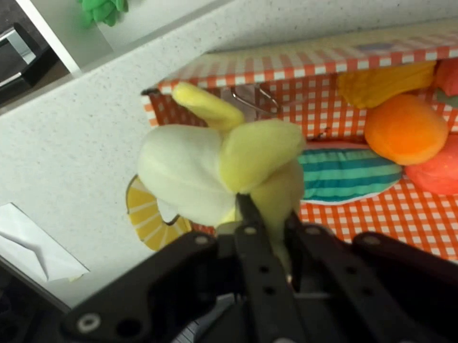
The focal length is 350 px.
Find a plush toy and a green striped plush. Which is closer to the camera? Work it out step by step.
Plush toy: at (406, 127), depth ~ 25.6 cm
Green striped plush: at (348, 174), depth ~ 30.3 cm
Compare the depths: 25.6 < 30.3
Closer: plush toy
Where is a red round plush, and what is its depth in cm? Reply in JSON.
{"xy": [452, 173], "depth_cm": 27.7}
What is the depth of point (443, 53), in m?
0.173
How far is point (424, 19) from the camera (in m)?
0.254
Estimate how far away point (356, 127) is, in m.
0.312
